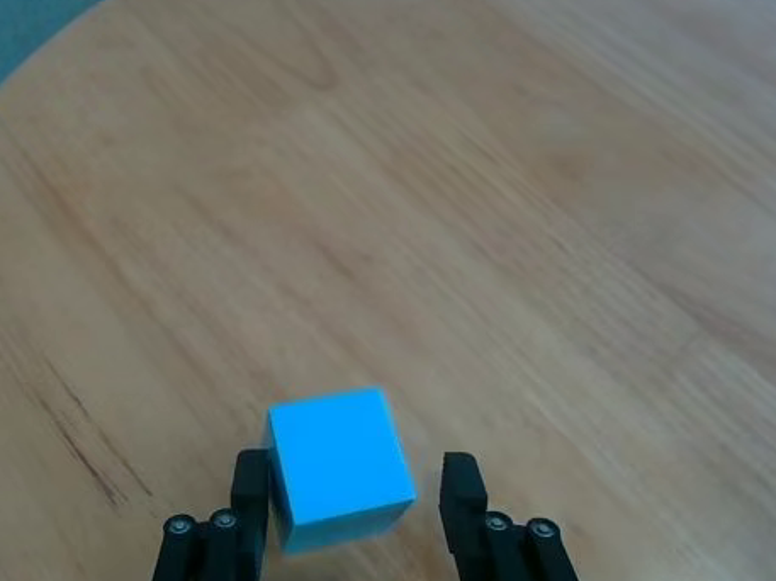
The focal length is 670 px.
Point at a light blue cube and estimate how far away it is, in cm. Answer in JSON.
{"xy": [343, 479], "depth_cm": 15.7}
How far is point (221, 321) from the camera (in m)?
0.211
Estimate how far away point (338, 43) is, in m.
0.294
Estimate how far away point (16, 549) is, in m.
0.168
